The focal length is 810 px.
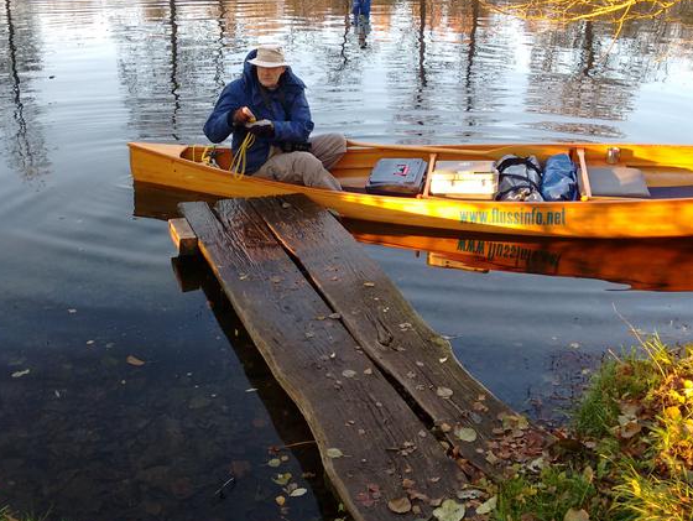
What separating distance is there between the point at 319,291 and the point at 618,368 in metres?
2.30

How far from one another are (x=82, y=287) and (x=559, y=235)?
450cm

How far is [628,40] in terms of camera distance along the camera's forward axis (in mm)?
15930

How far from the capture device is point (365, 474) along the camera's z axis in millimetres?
4405

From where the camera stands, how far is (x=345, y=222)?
8.34 m

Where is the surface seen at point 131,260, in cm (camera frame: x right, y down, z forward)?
(-204, 0, 763)

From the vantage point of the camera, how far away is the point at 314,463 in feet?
16.8

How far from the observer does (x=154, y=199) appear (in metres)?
8.81

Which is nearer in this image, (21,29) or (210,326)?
(210,326)

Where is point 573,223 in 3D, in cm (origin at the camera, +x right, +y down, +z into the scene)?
(213, -35, 776)

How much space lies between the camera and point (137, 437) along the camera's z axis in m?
5.28

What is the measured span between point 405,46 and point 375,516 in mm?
12041

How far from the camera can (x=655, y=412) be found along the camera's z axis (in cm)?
447

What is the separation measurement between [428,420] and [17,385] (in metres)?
2.95

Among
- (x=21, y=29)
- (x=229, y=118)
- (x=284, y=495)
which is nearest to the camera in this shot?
(x=284, y=495)

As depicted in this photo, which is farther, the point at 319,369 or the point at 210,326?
the point at 210,326

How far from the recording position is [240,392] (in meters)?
5.80

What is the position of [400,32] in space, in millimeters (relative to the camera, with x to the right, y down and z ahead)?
(1058, -4498, 15941)

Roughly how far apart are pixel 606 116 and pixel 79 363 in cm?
827

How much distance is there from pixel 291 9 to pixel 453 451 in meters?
14.8

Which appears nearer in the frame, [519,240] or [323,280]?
[323,280]

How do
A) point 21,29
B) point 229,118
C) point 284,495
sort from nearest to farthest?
1. point 284,495
2. point 229,118
3. point 21,29

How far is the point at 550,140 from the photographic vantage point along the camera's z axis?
1051cm
